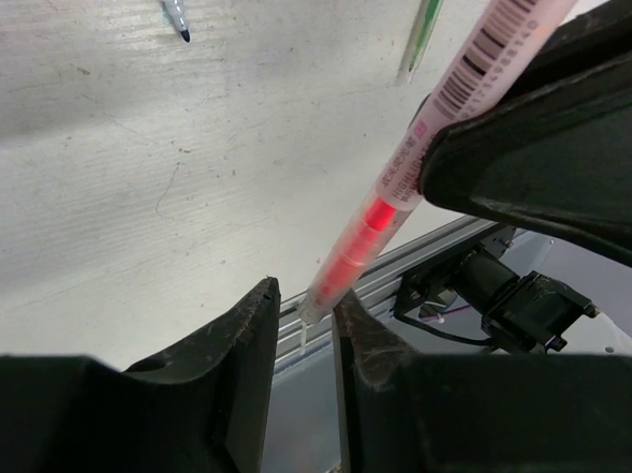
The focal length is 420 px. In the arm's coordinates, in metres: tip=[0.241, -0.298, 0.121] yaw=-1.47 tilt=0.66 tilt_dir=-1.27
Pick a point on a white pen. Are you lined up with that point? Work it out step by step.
White pen: at (173, 2)
Going straight down, the gripper lands at: (180, 157)
Gap right in the picture ≈ 0.011 m
Gap up in the picture ≈ 0.070 m
Picture right, in the arm's axes = (cos(yaw), sin(yaw)) = (cos(-1.47), sin(-1.47)) = (0.101, -0.995)
Picture up, in the arm's axes = (-sin(yaw), cos(yaw)) = (0.995, 0.101)
Move = gap right × picture right + gap up × picture up = 0.011 × (0.101, -0.995) + 0.070 × (0.995, 0.101) = (0.071, -0.004) m
New position = tip + move = (0.241, -0.298) + (0.071, -0.004) = (0.312, -0.302) m
Length of the move = √(0.071² + (-0.004)²) = 0.071 m
Lined up (within 0.02 m)? 0.071 ≥ 0.02, so no
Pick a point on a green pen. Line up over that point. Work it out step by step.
Green pen: at (424, 34)
Going straight down, the gripper lands at: (180, 157)
Gap right in the picture ≈ 0.163 m
Gap up in the picture ≈ 0.030 m
Picture right, in the arm's axes = (cos(yaw), sin(yaw)) = (cos(-1.47), sin(-1.47)) = (0.101, -0.995)
Picture up, in the arm's axes = (-sin(yaw), cos(yaw)) = (0.995, 0.101)
Move = gap right × picture right + gap up × picture up = 0.163 × (0.101, -0.995) + 0.030 × (0.995, 0.101) = (0.046, -0.159) m
New position = tip + move = (0.241, -0.298) + (0.046, -0.159) = (0.287, -0.457) m
Length of the move = √(0.046² + (-0.159)²) = 0.166 m
Already lined up (within 0.02 m)? 0.166 ≥ 0.02, so no
